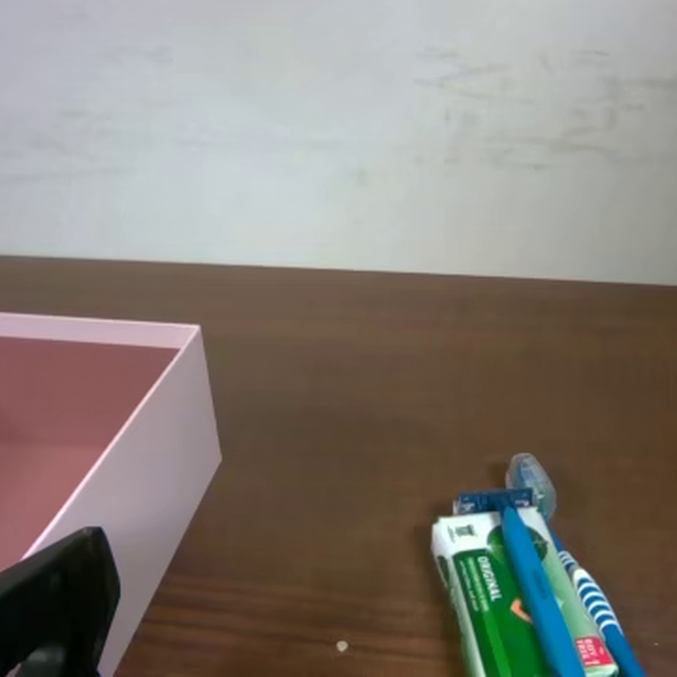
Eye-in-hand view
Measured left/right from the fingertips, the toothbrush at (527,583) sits 49mm right.
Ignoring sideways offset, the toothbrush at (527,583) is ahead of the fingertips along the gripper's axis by 117mm.
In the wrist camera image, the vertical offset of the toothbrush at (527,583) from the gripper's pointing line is 128mm down.
